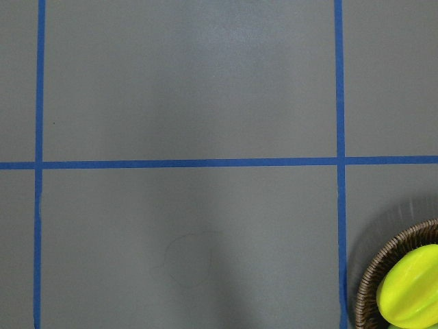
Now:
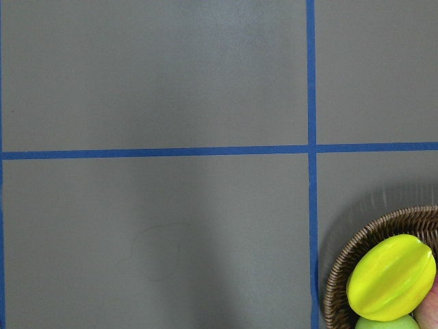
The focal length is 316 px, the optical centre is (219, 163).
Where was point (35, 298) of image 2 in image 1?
[70, 303]
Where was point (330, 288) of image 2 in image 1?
[361, 297]
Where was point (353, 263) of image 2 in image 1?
[382, 272]
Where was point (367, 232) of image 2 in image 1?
[398, 241]
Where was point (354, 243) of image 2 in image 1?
[384, 253]
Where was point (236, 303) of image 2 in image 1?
[266, 311]
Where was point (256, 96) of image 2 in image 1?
[287, 110]
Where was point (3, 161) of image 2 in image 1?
[43, 170]
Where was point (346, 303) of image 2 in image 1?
[376, 311]
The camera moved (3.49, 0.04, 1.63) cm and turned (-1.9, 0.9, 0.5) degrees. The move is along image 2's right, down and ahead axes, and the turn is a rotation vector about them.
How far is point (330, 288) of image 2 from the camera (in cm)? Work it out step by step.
In image 1: (361, 297)
Lens distortion: small
With the camera's turn undone = (361, 297) rotated by (1.9, -0.9, -0.5) degrees = (354, 283)
Parallax in x = 354 - 330 = 24 px
Pixels from centre = 354 - 219 = 135 px
Depth = (focal length * move right - pixels from centre * move ahead) / parallax = (316 * 3.49 - 135 * 1.63) / 24 = (1102.84 - 220.05) / 24 = 882.79 / 24 = 36.8 cm
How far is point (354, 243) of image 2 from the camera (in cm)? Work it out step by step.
In image 1: (384, 253)
Lens distortion: small
With the camera's turn undone = (384, 253) rotated by (1.9, -0.9, -0.5) degrees = (377, 240)
Parallax in x = 377 - 354 = 23 px
Pixels from centre = 377 - 219 = 158 px
Depth = (focal length * move right - pixels from centre * move ahead) / parallax = (316 * 3.49 - 158 * 1.63) / 23 = (1102.84 - 257.54) / 23 = 845.3 / 23 = 36.8 cm
